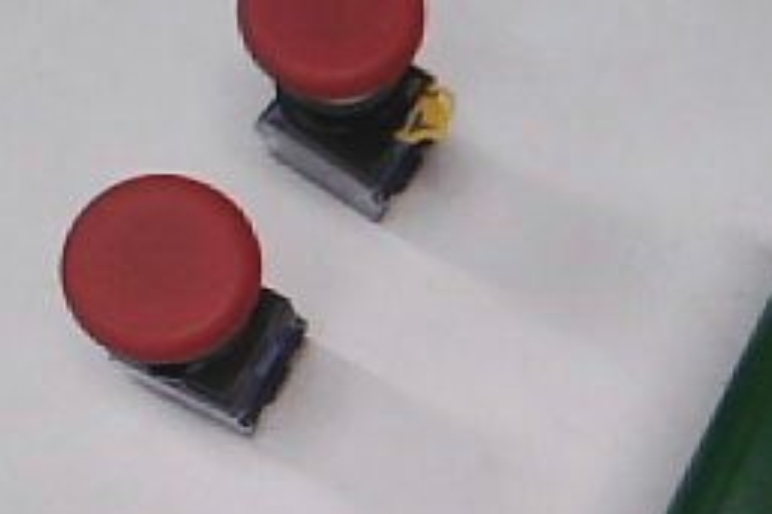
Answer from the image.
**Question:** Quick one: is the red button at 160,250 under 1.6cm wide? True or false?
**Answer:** false

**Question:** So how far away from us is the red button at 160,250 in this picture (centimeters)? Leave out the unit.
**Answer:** 29.0

